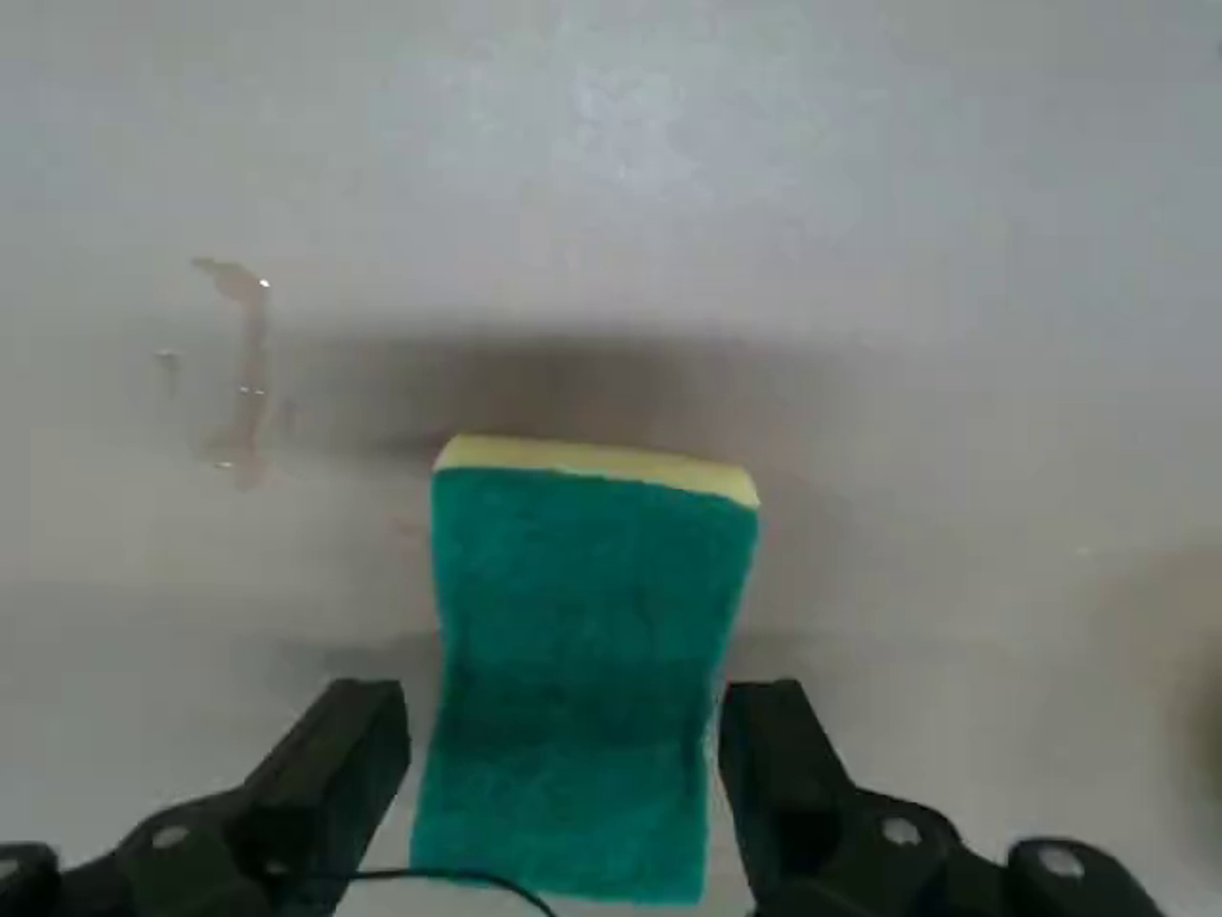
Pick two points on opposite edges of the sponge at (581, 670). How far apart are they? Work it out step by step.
Physical span ≈ 5.8 cm
Edges: (445, 657), (713, 684)
Span in the image = √((713 - 445)² + (684 - 657)²) = 269 px
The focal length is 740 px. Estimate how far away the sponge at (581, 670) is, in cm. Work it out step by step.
Depth = focal length · physical span / span in the image = 740 · 5.8 / 269 = 16.0 cm
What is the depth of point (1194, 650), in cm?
19.4
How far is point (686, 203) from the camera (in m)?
0.161
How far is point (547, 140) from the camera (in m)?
0.157
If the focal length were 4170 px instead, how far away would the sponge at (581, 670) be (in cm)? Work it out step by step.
Depth = focal length · physical span / span in the image = 4170 · 5.8 / 269 = 89.9 cm
